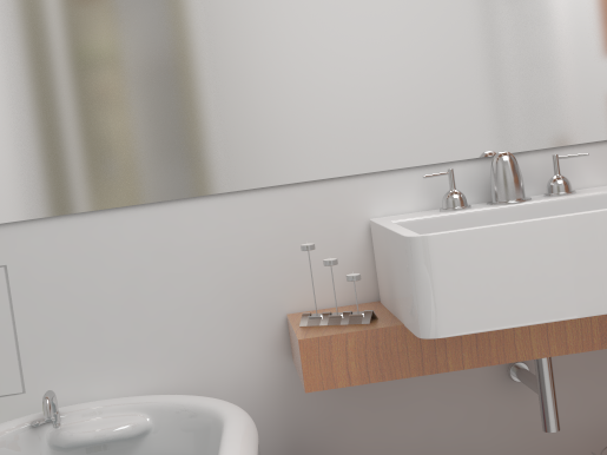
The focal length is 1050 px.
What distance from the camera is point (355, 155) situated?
2691 mm

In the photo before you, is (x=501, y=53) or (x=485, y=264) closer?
(x=485, y=264)

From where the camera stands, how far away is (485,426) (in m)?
2.79

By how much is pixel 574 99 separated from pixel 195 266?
107 cm

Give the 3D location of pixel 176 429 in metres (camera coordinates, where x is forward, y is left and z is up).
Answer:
(2.52, 0.31, -0.49)

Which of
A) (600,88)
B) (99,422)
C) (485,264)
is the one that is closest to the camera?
(485,264)

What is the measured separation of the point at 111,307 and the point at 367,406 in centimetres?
71

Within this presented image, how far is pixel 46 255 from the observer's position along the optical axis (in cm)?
265

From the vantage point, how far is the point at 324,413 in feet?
9.01

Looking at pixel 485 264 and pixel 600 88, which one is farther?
pixel 600 88

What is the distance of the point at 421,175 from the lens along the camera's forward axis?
2.72 m

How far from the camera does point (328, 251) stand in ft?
8.90

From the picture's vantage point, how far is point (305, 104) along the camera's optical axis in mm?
2669

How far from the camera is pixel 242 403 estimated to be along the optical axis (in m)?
2.73

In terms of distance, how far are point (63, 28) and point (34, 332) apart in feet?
2.55

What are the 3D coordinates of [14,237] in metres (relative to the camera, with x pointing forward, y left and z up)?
(2.64, 0.74, -0.03)

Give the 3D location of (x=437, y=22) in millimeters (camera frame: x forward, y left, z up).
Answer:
(2683, -345, 526)

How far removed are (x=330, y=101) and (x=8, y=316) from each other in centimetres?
99

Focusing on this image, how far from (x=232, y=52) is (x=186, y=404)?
89 centimetres

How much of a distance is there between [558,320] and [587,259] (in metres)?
0.14

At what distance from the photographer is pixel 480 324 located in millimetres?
2200

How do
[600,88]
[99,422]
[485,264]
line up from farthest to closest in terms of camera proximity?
[600,88]
[99,422]
[485,264]
